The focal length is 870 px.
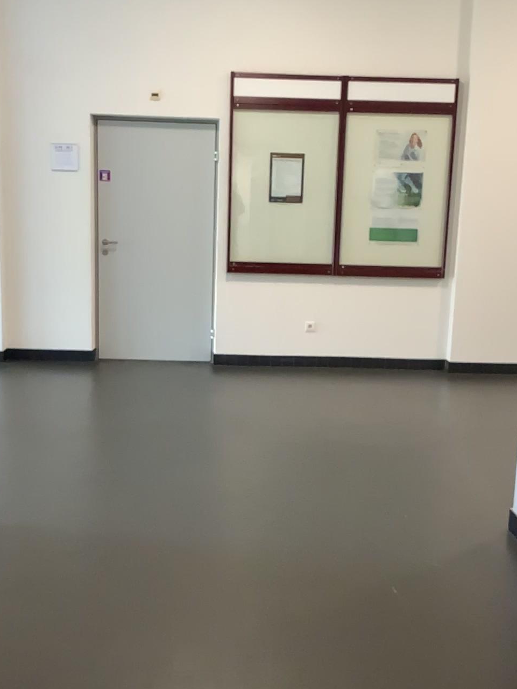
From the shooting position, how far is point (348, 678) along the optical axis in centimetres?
264

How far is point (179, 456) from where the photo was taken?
4677 millimetres

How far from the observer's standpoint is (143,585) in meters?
3.19

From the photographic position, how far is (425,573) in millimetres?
3392

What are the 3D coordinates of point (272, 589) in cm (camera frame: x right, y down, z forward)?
(5, 91, 320)

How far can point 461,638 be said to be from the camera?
9.53ft

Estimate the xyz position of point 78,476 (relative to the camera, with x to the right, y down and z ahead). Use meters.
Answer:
(-0.90, 0.66, 4.32)

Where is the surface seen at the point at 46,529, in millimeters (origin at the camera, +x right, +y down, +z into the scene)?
(-903, 787, 3677)

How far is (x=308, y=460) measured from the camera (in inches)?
185

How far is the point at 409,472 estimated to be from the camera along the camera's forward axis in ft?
15.0

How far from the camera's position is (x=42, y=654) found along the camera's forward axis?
270cm

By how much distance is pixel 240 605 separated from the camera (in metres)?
3.07
